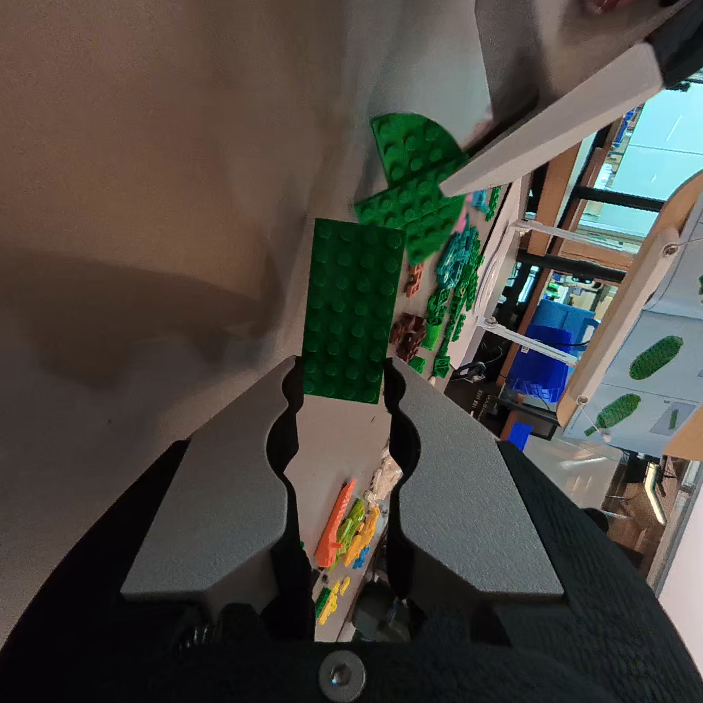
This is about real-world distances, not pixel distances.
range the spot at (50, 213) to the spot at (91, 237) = 8 mm
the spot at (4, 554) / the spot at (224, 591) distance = 62 mm
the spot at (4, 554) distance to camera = 84 mm
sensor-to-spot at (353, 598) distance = 534 mm
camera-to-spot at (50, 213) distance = 76 mm
